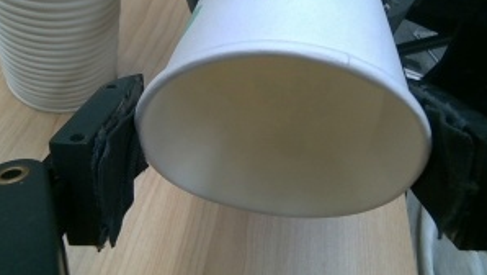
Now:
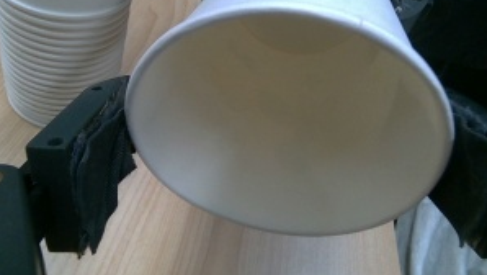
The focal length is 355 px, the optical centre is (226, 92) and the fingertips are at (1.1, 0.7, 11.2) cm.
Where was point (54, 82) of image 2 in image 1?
[51, 65]
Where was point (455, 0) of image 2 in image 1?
out of view
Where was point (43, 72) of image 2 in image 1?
[38, 56]
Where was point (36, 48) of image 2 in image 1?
[28, 31]
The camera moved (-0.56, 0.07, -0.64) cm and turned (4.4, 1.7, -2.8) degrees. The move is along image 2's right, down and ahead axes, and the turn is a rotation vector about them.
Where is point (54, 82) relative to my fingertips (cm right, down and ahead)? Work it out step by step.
Match in image 1: (51, 65)
Lens distortion: small
Without the rotation = (51, 65) rotated by (-4.4, -1.7, 2.8) degrees = (39, 83)
Parallax in x = 39 - 54 = -15 px
Pixels from centre = 39 - 226 = -187 px
Depth = (focal length * move right - pixels from centre * move ahead) / parallax = (355 * (-0.56) - (-187) * (-0.64)) / (-15) = (-198.8 - 119.68) / (-15) = -318.48 / (-15) = 21.2 cm
Right of the camera = (x - centre x) * depth / focal length = (54 - 226) * 21.2 / 355 = -10.3 cm
Down from the camera = (y - centre y) * depth / focal length = (82 - 92) * 21.2 / 355 = -0.6 cm
From the fingertips = (right, down, depth) - fingertips = (-10.3, -0.6, 21.2) - (1.1, 0.7, 11.2) = (-11.4, -1.3, 10.0) cm
If I closed now, would that point be between the fingertips? no
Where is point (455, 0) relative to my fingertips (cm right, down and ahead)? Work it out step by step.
Match in image 1: out of view, so can't triangulate
Depth by eye: about 25.9 cm
Right of the camera = (x - centre x) * depth / focal length = (455 - 226) * 25.9 / 355 = 16.7 cm
Down from the camera = (y - centre y) * depth / focal length = (0 - 92) * 25.9 / 355 = -6.7 cm
From the fingertips = (right, down, depth) - fingertips = (16.7, -6.7, 25.9) - (1.1, 0.7, 11.2) = (15.6, -7.4, 14.7) cm
If I closed now, would that point be between the fingertips? no
